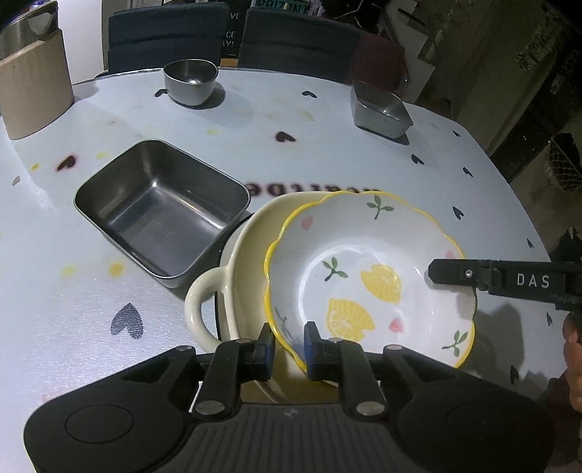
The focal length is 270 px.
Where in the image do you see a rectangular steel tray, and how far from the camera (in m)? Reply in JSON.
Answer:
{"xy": [160, 215], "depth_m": 0.223}

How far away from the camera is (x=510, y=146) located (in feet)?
5.585

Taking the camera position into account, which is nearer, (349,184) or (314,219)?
(314,219)

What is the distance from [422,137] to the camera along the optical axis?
0.446m

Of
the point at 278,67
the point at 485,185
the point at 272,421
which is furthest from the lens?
the point at 278,67

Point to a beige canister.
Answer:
[33,84]

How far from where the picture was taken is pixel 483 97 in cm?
171.2

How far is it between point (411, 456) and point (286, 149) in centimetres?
32.7

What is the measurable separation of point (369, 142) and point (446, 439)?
40.9 cm

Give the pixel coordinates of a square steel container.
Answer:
[380,109]

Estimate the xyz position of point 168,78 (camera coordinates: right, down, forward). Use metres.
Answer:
(-0.167, -0.256, 0.278)

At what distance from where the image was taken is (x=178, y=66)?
1.014 ft

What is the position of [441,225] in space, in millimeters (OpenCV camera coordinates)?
(200, -55, 320)

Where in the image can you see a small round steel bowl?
(189, 80)

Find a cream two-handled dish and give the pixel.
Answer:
(247, 247)

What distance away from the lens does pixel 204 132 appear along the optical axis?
0.966 feet

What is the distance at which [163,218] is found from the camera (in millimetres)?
223

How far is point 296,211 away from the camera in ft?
0.653

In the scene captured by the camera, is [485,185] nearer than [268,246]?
No

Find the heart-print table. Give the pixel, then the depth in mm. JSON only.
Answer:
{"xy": [327, 153], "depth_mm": 328}

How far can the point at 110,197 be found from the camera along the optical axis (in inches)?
7.82

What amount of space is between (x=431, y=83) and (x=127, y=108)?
275.8 cm

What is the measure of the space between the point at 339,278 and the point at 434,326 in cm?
9.7
